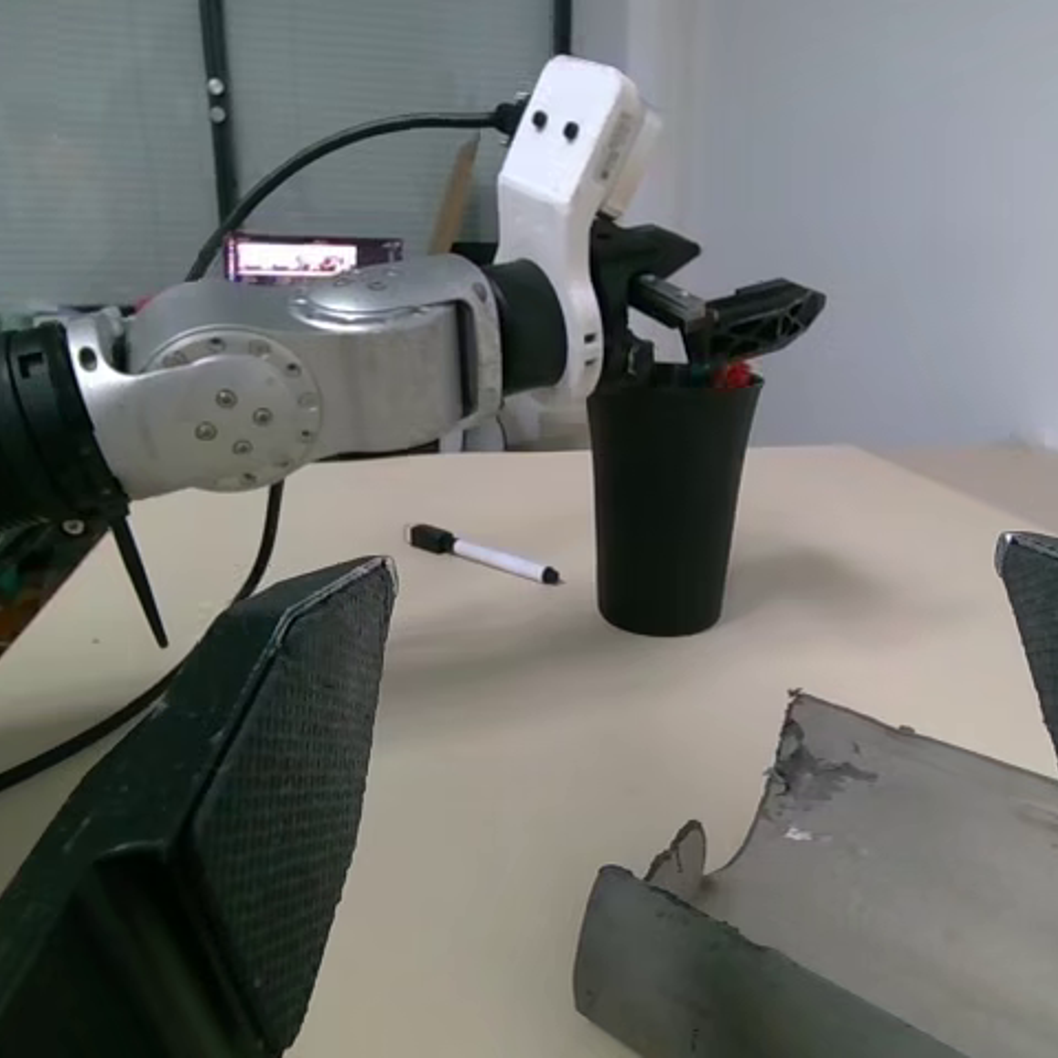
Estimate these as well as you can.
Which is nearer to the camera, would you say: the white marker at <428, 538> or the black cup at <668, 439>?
the black cup
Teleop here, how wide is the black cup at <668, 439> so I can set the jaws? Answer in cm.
6.2 cm
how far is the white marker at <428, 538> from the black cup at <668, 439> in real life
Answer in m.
0.187 m
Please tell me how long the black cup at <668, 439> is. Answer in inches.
4.8 in
